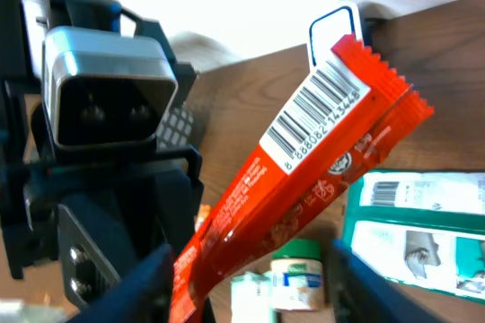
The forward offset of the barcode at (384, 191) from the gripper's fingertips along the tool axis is 24.8 centimetres.
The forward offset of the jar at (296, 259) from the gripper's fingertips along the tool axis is 20.8 centimetres.
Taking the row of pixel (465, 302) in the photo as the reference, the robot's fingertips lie above it.
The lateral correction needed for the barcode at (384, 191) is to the right.
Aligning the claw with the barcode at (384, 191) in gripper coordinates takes 17.5 centimetres to the right and 11.8 centimetres down.
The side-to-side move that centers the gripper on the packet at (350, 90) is 2.7 centimetres to the right.
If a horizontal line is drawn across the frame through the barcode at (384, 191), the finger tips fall below it.
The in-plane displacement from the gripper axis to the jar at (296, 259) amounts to 6.3 centimetres to the right and 19.3 centimetres down.
